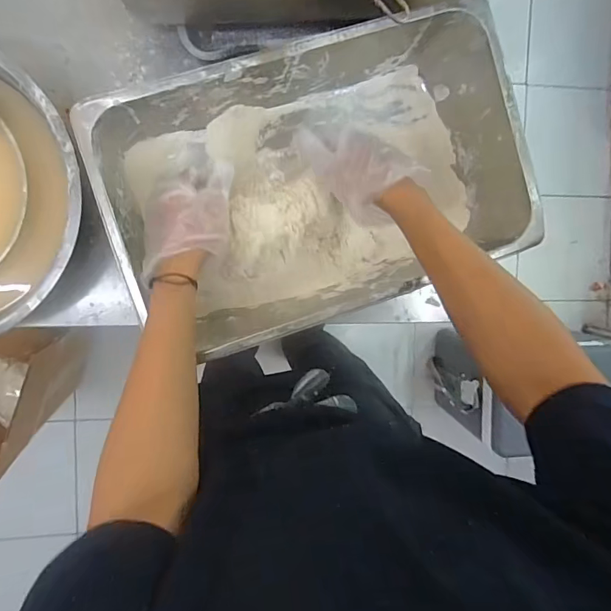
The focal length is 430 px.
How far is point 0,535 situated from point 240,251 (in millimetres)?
1670

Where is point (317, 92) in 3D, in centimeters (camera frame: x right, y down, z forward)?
(1.8, -32.1, 61.9)

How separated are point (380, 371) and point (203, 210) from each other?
1303 mm

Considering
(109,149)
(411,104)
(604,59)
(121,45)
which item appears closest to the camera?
(109,149)

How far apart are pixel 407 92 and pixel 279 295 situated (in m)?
0.375

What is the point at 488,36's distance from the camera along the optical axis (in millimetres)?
516

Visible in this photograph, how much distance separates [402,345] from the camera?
1.644m

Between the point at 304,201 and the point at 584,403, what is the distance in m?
0.355

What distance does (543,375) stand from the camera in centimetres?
40.4

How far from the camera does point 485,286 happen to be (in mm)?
443

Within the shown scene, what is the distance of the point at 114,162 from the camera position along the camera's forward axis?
0.523 m

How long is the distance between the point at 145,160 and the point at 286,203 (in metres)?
0.220

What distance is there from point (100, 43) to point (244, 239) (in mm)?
352

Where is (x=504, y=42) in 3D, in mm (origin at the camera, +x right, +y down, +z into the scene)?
(732, -973, 1557)

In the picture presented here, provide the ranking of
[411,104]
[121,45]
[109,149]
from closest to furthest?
1. [109,149]
2. [121,45]
3. [411,104]

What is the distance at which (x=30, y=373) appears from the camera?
0.906 meters

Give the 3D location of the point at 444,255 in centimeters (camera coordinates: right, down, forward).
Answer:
(14.4, -5.4, 45.8)

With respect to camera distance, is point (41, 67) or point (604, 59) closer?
point (41, 67)

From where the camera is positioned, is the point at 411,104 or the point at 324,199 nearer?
the point at 324,199

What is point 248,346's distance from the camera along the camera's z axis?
0.523m

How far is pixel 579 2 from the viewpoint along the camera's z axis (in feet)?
5.288

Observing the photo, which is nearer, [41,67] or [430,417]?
[41,67]

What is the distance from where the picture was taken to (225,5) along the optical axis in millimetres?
531
